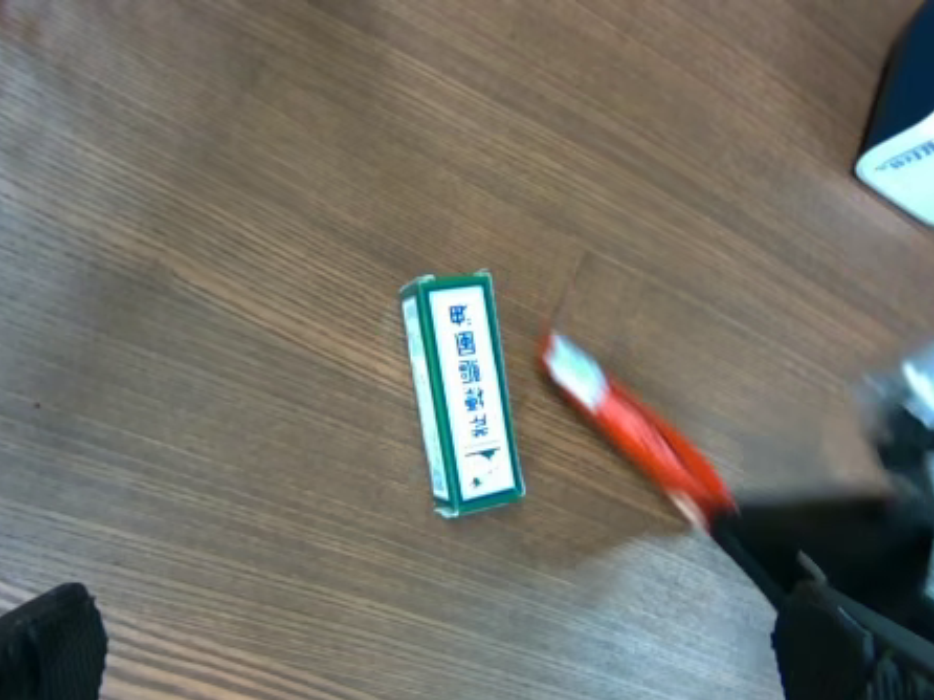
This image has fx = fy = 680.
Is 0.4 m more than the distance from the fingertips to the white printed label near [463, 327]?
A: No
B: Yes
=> B: Yes
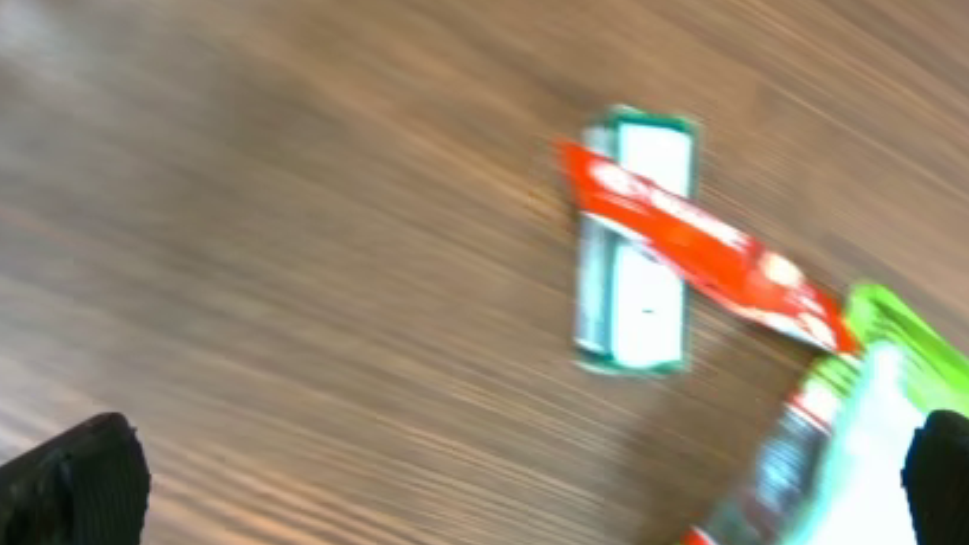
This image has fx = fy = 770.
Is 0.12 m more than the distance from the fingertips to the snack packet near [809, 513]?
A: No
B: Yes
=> A: No
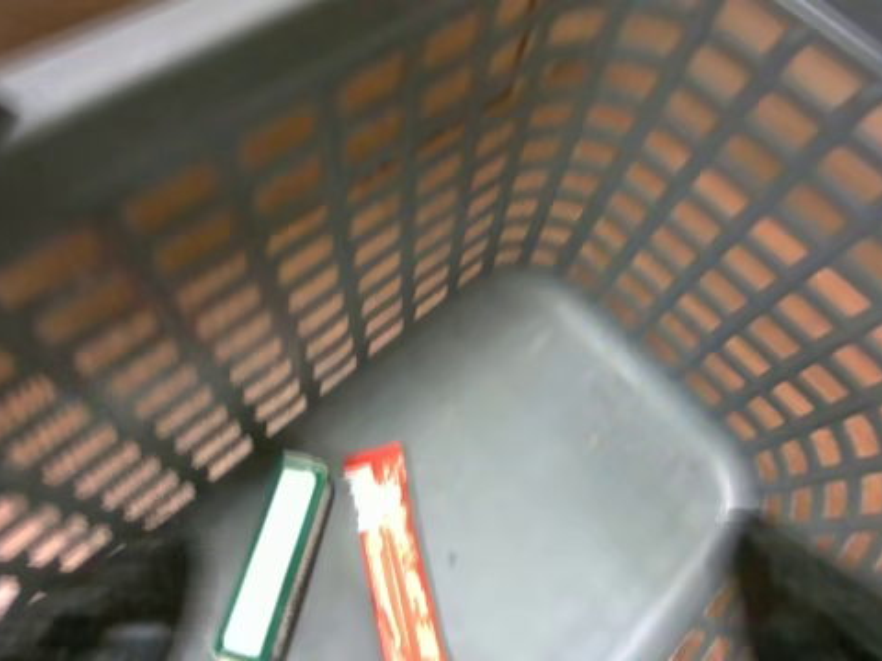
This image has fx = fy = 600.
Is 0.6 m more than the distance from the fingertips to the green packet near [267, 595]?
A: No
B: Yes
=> B: Yes
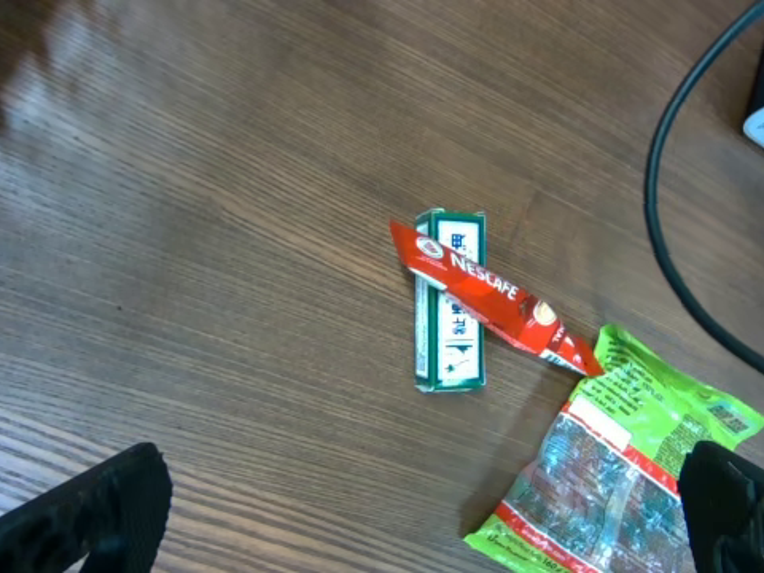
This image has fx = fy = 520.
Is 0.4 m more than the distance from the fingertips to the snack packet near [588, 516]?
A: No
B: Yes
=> B: Yes
